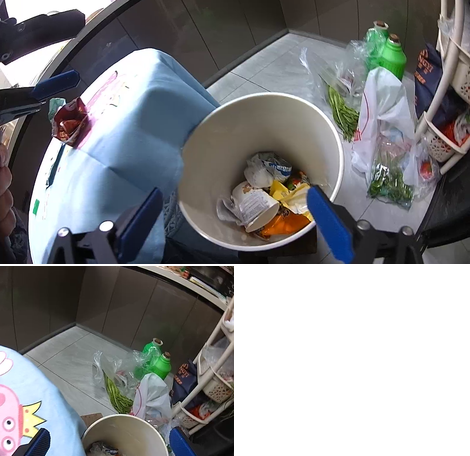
Which one's further back, the point at (x=129, y=431) or the point at (x=111, y=269)?
the point at (x=111, y=269)
I'm wondering how far the point at (x=93, y=281) is from the point at (x=35, y=281).
around 51.2 centimeters
What distance is the point at (x=199, y=450) from the camera at?
around 6.7 centimeters
Which is nearer to us in this shot, the point at (x=35, y=281) or the point at (x=93, y=281)?
the point at (x=35, y=281)
depth from camera for the point at (x=6, y=317)
around 69.5 centimeters
depth from camera for the point at (x=78, y=394)
around 86.3 centimeters
Estimate the real-world distance between the point at (x=111, y=269) and the point at (x=199, y=450).
around 124.2 centimeters
